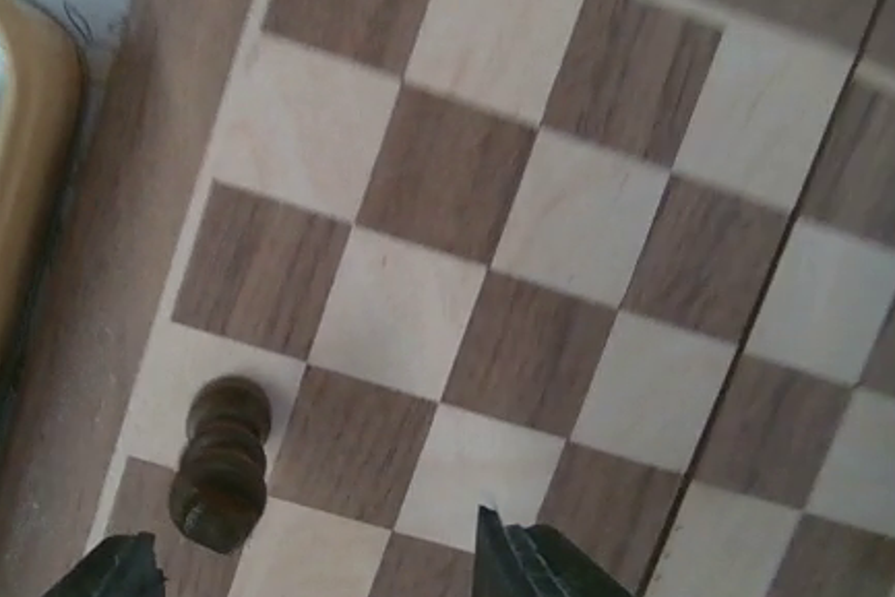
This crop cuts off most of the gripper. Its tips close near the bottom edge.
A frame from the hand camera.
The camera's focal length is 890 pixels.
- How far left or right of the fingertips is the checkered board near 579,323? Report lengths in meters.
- The lateral move that lines the hand up with the checkered board near 579,323 is 0.051 m right.
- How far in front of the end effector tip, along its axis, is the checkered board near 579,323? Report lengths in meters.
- The forward offset of the checkered board near 579,323 from the gripper's fingertips along the approach axis is 0.095 m.
